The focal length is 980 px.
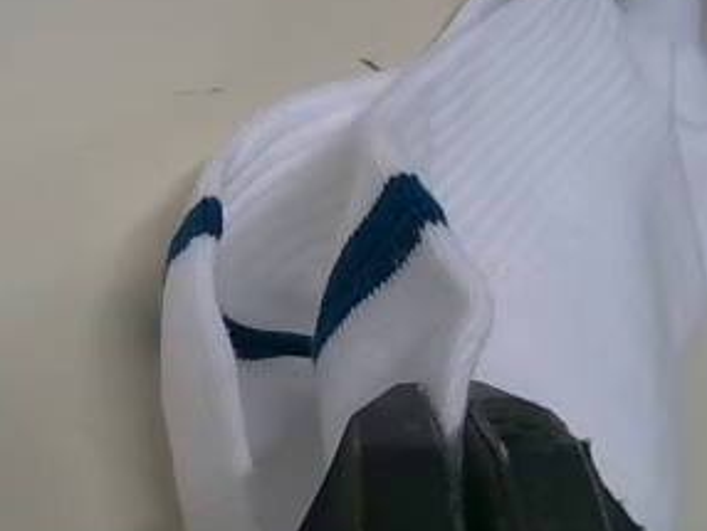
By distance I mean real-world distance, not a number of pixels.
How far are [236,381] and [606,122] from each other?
0.348 ft

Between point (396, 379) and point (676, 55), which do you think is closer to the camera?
point (396, 379)

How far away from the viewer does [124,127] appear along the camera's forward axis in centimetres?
16.9

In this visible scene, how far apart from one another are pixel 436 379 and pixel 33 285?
0.071 m

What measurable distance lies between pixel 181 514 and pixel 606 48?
0.443 feet

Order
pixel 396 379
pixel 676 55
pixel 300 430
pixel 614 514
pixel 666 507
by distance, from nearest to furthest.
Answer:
pixel 614 514 < pixel 396 379 < pixel 300 430 < pixel 666 507 < pixel 676 55

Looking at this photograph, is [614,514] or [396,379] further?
[396,379]

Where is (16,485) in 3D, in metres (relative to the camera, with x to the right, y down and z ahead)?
(-0.042, 0.027, 0.119)

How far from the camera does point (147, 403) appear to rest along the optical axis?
0.445 feet

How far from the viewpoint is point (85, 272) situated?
5.68 inches

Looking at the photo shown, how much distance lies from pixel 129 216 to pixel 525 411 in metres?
0.092

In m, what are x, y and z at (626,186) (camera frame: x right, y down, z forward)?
(0.052, -0.015, 0.186)

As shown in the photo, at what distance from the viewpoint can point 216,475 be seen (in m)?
0.118

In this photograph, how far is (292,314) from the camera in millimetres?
143

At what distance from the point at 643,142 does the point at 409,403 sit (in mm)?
131

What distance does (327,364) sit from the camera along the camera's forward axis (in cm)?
10.6

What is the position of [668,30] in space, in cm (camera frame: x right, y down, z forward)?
(8.5, -6.3, 26.6)

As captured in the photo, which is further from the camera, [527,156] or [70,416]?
[527,156]

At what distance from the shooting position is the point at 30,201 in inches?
5.84

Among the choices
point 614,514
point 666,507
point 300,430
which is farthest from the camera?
point 666,507

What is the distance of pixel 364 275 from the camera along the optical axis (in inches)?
4.20

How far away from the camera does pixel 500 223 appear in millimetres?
157

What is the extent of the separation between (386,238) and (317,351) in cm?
1.5
